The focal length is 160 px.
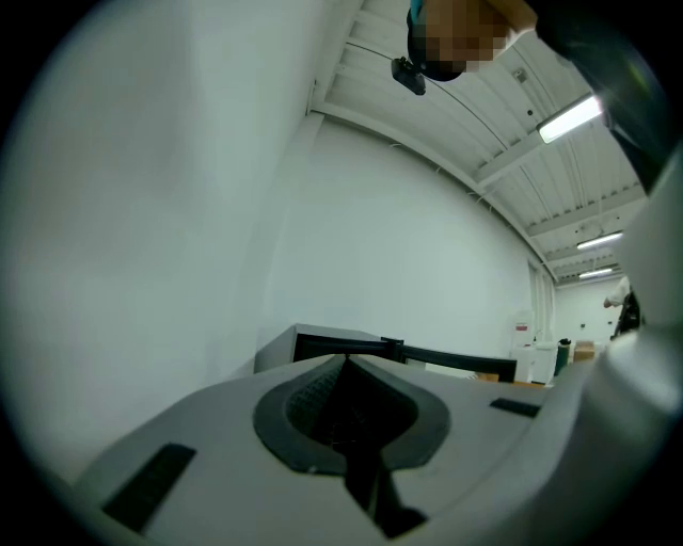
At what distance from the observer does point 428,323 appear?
1.042 meters

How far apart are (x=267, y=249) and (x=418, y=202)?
48.91 inches

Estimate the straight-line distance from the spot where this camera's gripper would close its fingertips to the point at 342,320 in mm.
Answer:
789

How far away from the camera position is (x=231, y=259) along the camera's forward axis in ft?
2.048

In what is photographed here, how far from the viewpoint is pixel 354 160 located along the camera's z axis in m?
1.141

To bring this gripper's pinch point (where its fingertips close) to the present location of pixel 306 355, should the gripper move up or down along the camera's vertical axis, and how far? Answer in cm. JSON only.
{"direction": "down", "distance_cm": 20.9}

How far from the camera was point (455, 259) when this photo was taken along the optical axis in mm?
1247

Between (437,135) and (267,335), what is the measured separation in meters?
2.261

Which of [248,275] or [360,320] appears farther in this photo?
[360,320]

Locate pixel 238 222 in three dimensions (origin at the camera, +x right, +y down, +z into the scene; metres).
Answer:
(-0.457, -0.222, 0.621)

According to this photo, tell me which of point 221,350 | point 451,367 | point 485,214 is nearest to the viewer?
point 451,367

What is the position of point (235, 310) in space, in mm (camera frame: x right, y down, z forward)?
(-504, 180, 666)

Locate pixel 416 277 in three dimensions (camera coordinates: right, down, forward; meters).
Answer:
(0.525, 0.037, 1.080)

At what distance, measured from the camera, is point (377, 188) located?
1.139m

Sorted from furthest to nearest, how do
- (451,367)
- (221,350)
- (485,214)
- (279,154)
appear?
(485,214) → (279,154) → (221,350) → (451,367)

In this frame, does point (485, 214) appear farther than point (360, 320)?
Yes

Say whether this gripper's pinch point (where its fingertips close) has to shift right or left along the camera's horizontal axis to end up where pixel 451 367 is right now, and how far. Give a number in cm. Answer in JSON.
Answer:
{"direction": "right", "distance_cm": 31.0}

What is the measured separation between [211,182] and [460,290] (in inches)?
66.81

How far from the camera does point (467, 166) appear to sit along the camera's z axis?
144.0 cm

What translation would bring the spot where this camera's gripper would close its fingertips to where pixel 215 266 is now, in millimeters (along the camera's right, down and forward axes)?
(-481, -78, 398)

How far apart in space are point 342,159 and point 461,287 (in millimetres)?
1457

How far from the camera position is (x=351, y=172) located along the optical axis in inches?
43.43

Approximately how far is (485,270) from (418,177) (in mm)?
1181

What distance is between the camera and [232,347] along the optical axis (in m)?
0.623

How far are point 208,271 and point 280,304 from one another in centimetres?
38.6

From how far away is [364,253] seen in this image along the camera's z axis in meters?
0.991

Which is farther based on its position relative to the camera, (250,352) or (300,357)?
(250,352)
